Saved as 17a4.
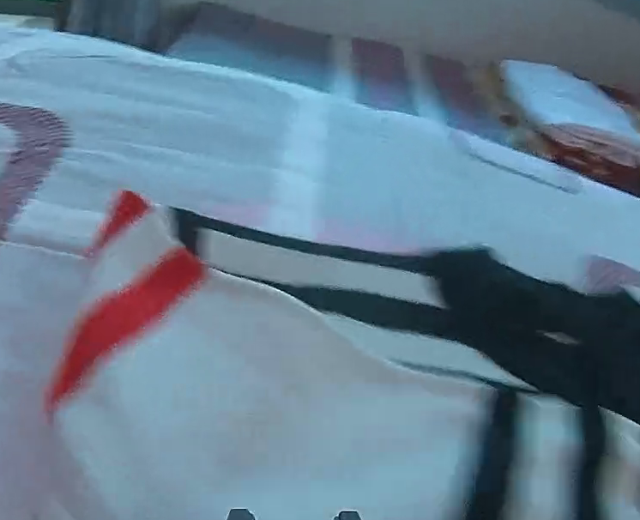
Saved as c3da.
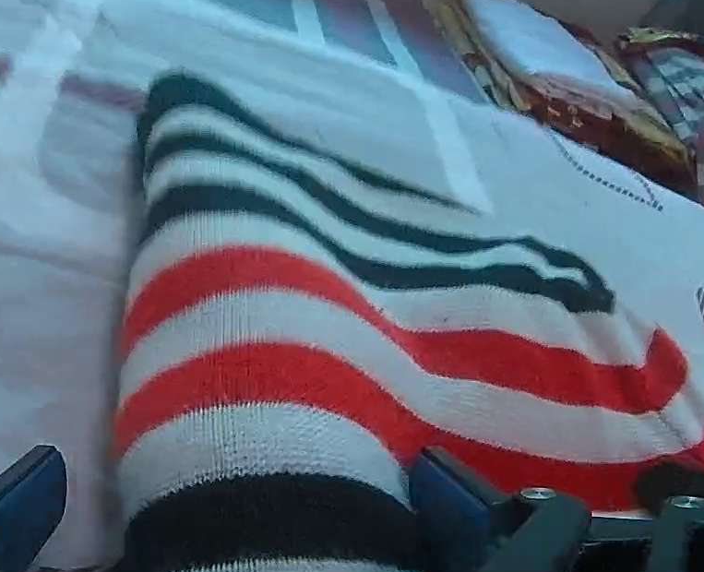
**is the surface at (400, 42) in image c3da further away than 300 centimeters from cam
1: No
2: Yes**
1

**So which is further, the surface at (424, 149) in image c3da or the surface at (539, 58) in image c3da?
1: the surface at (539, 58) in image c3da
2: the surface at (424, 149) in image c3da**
1

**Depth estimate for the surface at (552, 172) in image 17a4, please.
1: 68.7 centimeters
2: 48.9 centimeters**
2

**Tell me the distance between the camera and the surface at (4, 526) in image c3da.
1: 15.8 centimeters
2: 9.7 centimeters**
2

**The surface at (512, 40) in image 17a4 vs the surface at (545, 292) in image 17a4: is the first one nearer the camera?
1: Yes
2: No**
2

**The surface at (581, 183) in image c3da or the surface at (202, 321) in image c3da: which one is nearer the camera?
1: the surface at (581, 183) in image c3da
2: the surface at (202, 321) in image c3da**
2

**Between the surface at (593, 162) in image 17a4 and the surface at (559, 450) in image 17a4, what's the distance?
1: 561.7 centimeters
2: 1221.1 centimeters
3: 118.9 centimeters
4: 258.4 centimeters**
3

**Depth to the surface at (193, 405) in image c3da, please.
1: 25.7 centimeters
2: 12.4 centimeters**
2

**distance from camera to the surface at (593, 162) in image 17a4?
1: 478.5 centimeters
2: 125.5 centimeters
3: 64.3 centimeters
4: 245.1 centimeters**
2

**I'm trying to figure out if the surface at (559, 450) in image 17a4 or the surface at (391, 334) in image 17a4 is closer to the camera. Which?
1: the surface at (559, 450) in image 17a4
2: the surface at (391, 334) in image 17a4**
1

